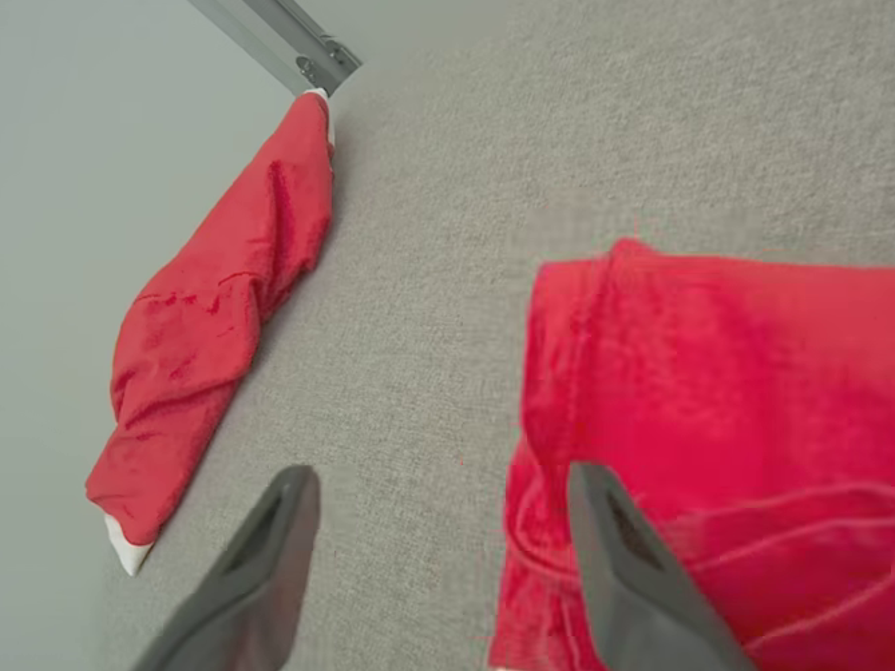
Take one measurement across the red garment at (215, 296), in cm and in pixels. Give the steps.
Physical span ~ 29.4 cm
Edge pixels: (98, 504), (325, 104)
Span in the image = sqrt((325 - 98)**2 + (504 - 104)**2) = 460 px
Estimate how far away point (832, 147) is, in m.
0.177
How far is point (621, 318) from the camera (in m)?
0.156
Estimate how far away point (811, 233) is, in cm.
17.1
